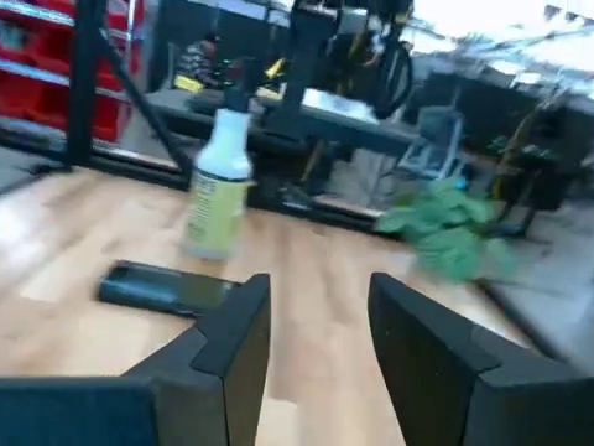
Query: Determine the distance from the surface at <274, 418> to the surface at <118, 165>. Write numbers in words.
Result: Six hundred twelve millimetres.
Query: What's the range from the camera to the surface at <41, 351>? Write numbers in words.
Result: Two hundred ninety-nine millimetres.
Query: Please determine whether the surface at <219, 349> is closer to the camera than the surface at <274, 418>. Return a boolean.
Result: True
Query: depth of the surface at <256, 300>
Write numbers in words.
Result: Eighty-four millimetres.
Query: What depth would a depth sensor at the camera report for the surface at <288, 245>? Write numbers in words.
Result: Six hundred nine millimetres.
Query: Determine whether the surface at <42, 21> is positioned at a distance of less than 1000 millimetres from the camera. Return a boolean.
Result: False
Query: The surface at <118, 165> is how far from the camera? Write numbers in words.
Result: Seven hundred fifty-one millimetres.
